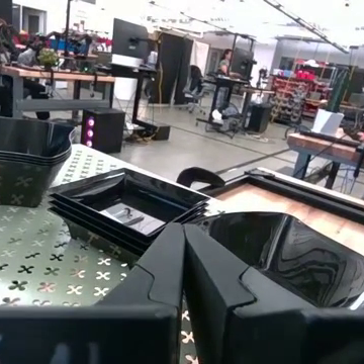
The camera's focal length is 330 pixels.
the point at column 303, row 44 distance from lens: 5.5 metres
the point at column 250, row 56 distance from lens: 5.3 metres
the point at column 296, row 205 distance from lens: 0.7 metres
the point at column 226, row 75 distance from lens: 5.3 metres
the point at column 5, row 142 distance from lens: 0.2 metres
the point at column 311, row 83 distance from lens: 5.9 metres
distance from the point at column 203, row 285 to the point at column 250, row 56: 5.7 metres
